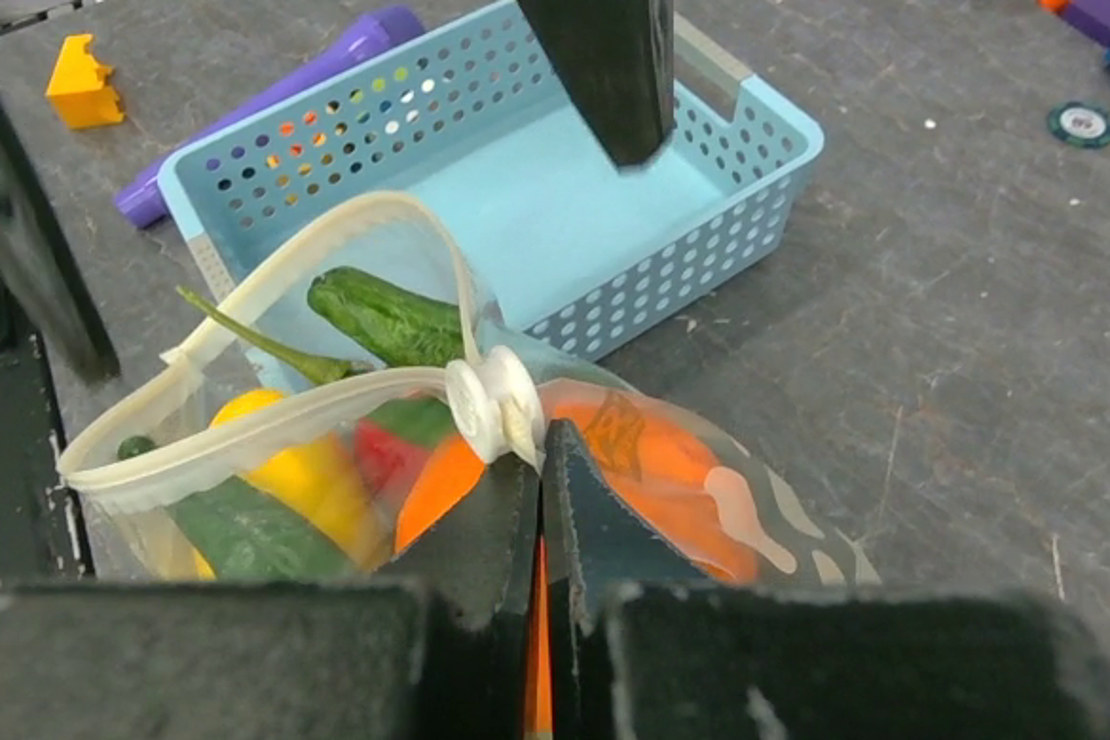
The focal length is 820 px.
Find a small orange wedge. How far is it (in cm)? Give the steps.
Position in the image: (84, 82)
Edges: (47, 92), (112, 74)
Size in pixels = sqrt((112 - 47)^2 + (92 - 74)^2) = 67 px
True size: about 4.4 cm
Distance = focal length * true size / size in pixels = 820 * 4.4 / 67 = 53.9 cm
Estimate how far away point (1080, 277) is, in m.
0.458
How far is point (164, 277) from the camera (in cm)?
50.1
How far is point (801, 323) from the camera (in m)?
0.453
